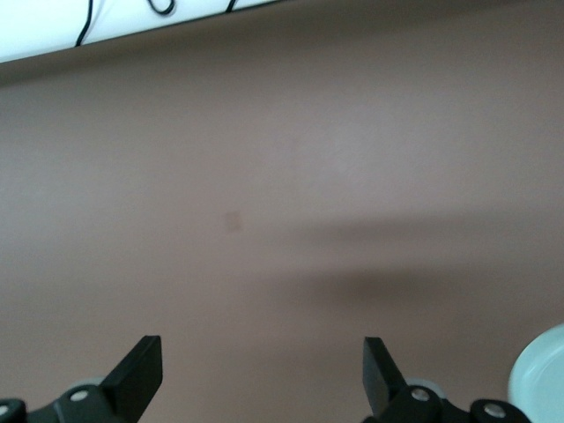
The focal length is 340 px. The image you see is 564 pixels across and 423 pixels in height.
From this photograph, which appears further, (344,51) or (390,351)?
(390,351)

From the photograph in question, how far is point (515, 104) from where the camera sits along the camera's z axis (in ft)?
1.24

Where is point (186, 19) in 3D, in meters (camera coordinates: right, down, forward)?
(-0.133, -0.264, 0.458)

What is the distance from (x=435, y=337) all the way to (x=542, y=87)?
1.028 ft

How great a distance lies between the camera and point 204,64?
0.46 metres

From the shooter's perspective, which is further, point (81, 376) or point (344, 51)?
point (81, 376)

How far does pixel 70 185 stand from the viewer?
0.54m

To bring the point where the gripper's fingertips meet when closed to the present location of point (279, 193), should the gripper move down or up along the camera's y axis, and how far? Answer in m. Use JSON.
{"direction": "up", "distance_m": 0.091}

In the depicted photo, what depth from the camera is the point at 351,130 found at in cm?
42.5

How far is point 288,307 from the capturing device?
470 mm

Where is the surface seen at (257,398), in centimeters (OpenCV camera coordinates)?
(-3.9, 26.6, 49.2)

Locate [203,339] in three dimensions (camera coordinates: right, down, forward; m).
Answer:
(-0.121, 0.185, 0.506)

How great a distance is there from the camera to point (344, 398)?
1.512 feet

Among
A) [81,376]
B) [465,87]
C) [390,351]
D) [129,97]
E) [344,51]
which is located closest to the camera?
[465,87]

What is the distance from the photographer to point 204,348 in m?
0.51

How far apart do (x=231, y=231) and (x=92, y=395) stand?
378 millimetres

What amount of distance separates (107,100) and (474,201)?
0.52 metres

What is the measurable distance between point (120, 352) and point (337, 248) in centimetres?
38.8

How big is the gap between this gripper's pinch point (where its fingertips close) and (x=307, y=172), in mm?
307

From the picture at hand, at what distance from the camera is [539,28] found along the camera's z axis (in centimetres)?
36.4

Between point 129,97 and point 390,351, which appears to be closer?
point 390,351

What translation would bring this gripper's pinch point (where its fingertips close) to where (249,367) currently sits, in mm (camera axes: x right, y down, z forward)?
(-40, 158, 328)

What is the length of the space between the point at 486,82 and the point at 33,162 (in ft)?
2.16

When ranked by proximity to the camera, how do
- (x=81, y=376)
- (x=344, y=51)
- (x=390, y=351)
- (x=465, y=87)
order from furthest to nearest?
1. (x=81, y=376)
2. (x=390, y=351)
3. (x=344, y=51)
4. (x=465, y=87)

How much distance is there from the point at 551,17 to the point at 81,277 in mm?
712

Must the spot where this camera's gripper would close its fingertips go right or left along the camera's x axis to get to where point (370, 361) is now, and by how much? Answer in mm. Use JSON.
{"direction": "right", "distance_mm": 44}

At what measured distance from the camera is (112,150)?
0.51 meters
